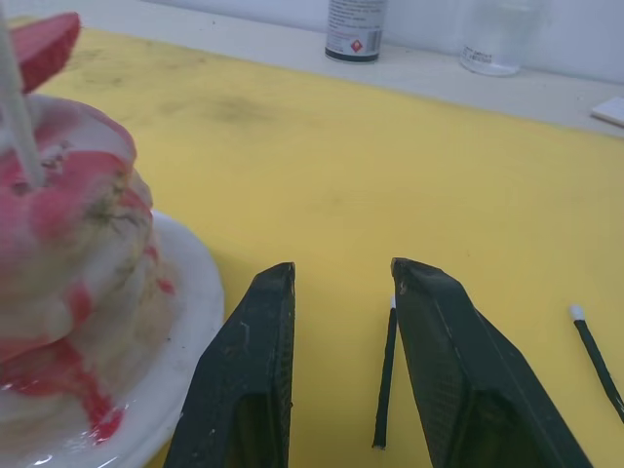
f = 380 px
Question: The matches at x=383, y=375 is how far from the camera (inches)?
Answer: It's 4.6 inches away.

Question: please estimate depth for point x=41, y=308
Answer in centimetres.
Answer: 7.3 centimetres, roughly.

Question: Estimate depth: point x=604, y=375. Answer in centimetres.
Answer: Estimated at 12.2 centimetres.

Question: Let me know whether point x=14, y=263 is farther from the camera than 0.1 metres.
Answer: no

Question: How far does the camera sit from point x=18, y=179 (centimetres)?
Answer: Point x=18, y=179 sits about 6.6 centimetres away.

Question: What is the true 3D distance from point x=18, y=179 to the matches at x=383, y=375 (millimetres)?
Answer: 106 millimetres or so.

